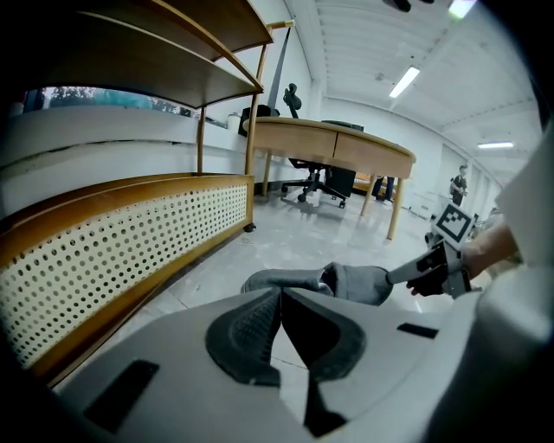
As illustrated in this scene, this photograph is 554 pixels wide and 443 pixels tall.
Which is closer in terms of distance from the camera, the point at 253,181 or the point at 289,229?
the point at 253,181

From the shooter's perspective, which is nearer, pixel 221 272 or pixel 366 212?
pixel 221 272

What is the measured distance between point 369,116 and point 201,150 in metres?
4.64

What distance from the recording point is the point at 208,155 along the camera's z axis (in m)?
0.52

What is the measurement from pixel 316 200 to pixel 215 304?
50.08 inches

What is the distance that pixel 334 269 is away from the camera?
0.22 meters

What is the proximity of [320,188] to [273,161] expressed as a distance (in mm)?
534

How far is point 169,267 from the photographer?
7.03 inches

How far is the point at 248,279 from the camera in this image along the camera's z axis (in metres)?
0.25

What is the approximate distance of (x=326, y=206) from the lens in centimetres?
106.0

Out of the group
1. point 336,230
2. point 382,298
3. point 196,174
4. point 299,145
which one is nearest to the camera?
point 382,298

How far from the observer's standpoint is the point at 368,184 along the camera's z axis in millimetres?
2934

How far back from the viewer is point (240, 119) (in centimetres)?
75.9

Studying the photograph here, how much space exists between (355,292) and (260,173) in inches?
40.13

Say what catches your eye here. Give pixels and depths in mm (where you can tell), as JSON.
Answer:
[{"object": "wooden desk", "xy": [346, 146], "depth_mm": 489}, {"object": "office chair", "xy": [320, 177]}, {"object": "slipper", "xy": [346, 281], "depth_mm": 206}]

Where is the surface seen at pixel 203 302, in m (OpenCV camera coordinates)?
(-0.132, 0.143, 0.197)

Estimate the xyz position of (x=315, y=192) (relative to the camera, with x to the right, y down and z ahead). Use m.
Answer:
(0.540, -0.436, 1.780)

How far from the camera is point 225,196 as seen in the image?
11.34 inches
